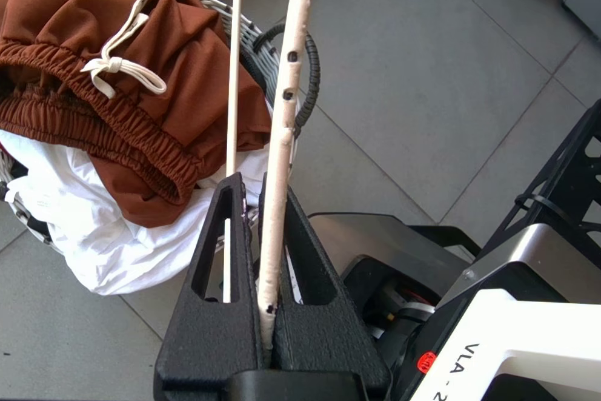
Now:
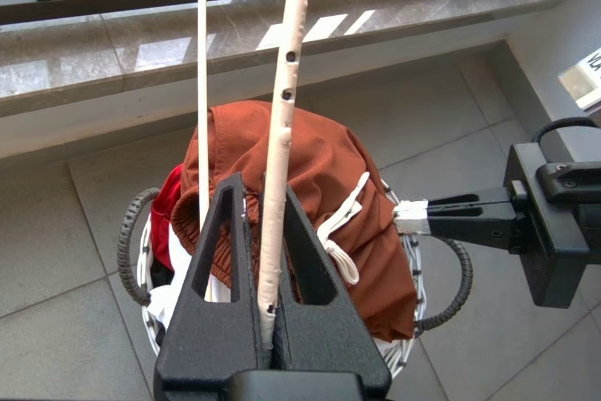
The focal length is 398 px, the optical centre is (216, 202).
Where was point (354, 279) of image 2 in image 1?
[161, 88]
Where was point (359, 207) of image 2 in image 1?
[145, 17]
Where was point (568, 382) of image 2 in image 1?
[543, 149]
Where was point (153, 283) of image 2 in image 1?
[11, 178]
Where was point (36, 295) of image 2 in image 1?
out of view
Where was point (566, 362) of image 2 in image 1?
[537, 132]
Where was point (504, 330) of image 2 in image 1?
[464, 124]
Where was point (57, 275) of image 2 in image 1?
out of view
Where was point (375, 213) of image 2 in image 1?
[175, 21]
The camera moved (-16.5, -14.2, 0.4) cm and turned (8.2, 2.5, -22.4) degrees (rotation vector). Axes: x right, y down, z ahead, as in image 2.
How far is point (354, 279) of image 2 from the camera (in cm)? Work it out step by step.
Match in image 1: (161, 88)
Lens distortion: small
Corrected for the turn = (161, 88) rotated by (-8.2, -2.5, 22.4) degrees = (181, 131)
Disparity in x = 181 - 354 = -173 px
Pixels from centre = 181 - 216 = -35 px
Depth = (focal length · move right - pixels from centre · move ahead) / disparity = (398 · (-16.5) - (-35) · 0.4) / (-173) = (-6567 - (-14)) / (-173) = -6553 / (-173) = 37.9 cm
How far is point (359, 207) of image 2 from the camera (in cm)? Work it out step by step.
Match in image 1: (145, 17)
Lens distortion: small
Corrected for the turn = (145, 17) rotated by (-8.2, -2.5, 22.4) degrees = (193, 65)
Disparity in x = 193 - 359 = -166 px
Pixels from centre = 193 - 216 = -23 px
Depth = (focal length · move right - pixels from centre · move ahead) / disparity = (398 · (-16.5) - (-23) · 0.4) / (-166) = (-6567 - (-9.2)) / (-166) = -6557.8 / (-166) = 39.5 cm
